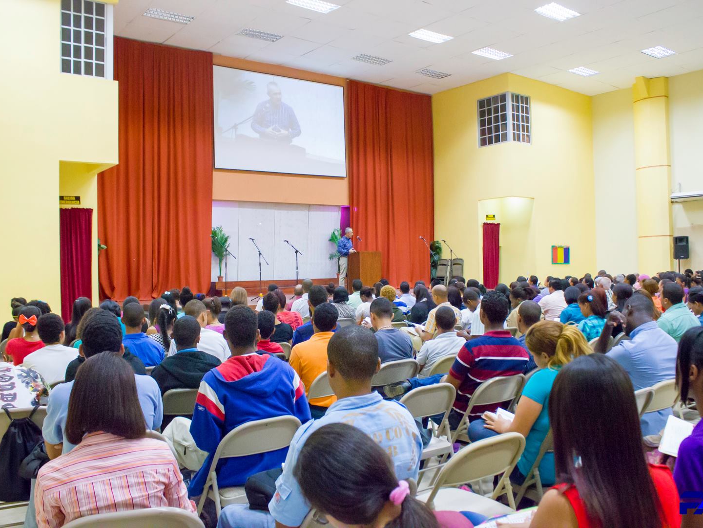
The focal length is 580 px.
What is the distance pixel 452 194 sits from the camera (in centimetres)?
1469

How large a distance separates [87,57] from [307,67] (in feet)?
17.4

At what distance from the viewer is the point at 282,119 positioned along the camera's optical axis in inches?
490

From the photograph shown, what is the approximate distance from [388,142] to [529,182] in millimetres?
3515

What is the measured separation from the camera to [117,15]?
9754mm

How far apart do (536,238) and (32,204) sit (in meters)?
10.7

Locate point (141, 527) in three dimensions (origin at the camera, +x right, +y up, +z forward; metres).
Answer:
(-0.55, -0.69, 1.52)

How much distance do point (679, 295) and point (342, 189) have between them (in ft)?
31.0

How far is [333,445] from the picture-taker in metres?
1.06

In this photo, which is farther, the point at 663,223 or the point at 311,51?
the point at 663,223

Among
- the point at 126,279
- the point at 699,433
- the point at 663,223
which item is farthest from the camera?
the point at 663,223

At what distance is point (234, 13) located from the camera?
981 centimetres

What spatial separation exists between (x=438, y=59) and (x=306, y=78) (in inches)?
115

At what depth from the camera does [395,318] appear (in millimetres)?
6179

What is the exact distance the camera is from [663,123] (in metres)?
13.8

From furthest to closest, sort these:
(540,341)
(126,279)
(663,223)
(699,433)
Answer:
(663,223) > (126,279) > (540,341) > (699,433)

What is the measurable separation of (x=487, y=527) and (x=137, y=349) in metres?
2.91

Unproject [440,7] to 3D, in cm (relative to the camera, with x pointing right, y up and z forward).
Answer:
(151, 435, 980)

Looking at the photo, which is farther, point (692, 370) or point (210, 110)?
point (210, 110)

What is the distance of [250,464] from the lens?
2.40 metres

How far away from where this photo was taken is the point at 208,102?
11549mm

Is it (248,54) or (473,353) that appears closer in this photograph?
(473,353)

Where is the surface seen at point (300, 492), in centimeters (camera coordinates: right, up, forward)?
(-14, -62, 157)
